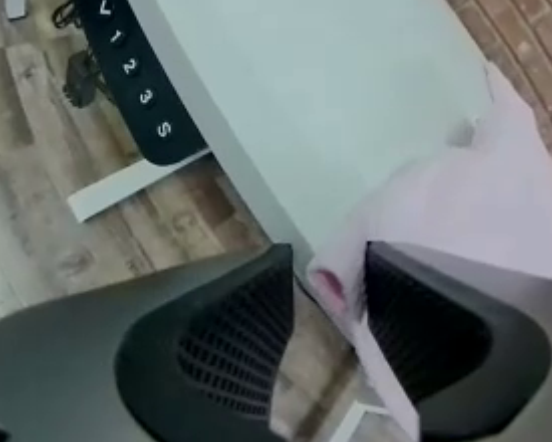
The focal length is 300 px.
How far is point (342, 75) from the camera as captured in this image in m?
0.14

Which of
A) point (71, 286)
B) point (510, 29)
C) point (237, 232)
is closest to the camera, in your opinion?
point (510, 29)

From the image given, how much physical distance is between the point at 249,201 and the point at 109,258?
2.509 ft

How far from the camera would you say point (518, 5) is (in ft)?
1.16

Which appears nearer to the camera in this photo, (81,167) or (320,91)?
(320,91)

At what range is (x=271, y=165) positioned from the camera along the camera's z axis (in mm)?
106

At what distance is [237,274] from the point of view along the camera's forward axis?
0.09 metres

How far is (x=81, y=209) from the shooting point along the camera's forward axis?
0.73 metres

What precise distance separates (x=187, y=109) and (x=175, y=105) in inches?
0.40

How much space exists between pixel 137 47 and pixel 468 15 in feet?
2.06

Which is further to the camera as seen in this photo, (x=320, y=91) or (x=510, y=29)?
(x=510, y=29)

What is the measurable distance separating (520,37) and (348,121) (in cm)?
57.5

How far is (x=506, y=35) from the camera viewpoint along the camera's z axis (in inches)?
15.94

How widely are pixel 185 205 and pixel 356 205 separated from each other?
0.80 metres

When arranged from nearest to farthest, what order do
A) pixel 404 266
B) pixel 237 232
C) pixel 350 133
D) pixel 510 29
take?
pixel 404 266
pixel 350 133
pixel 510 29
pixel 237 232

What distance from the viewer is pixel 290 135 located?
0.372 ft

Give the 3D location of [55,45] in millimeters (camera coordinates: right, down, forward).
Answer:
(-687, -450, 719)

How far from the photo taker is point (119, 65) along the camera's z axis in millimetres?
113

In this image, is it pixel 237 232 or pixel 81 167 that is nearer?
pixel 81 167

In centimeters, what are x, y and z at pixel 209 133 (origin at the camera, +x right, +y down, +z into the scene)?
(-2.4, -3.0, 10.5)

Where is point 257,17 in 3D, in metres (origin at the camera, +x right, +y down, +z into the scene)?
(-0.011, -0.091, 0.117)

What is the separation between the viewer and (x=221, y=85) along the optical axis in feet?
0.33

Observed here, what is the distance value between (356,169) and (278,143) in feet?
0.14
